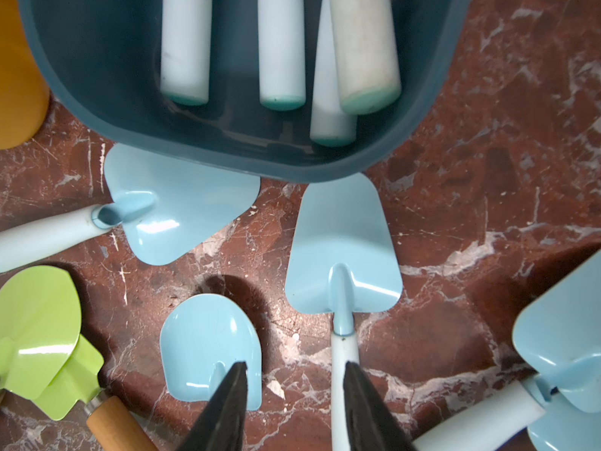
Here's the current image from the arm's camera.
Operator: Less than 2 inches from the camera: is that where the blue box located at (214, 153) is?
Robot: no
Operator: How far is the worktop located at (508, 175) from where the picture was taken? Give it in inches.
Robot: about 6.2 inches
Operator: What distance separates the worktop located at (508, 175) from the blue box located at (214, 153)? Give it in inches.
Robot: about 6.6 inches
Operator: What's the distance from my viewpoint to the blue shovel located at (344, 241)? Give it in inches.
Robot: about 6.3 inches
Operator: What's the distance from my viewpoint to the point at (489, 222)? Give it in inches.
Robot: about 6.4 inches
Operator: What is the distance between the camera and the point at (335, 99)? Give it in inches.
Robot: about 5.2 inches
Operator: What's the range from the camera to the point at (240, 95)? Give it in inches.
Robot: about 6.2 inches
Operator: Find out if the point at (374, 78) is farther than 5.1 inches from the camera
Robot: no
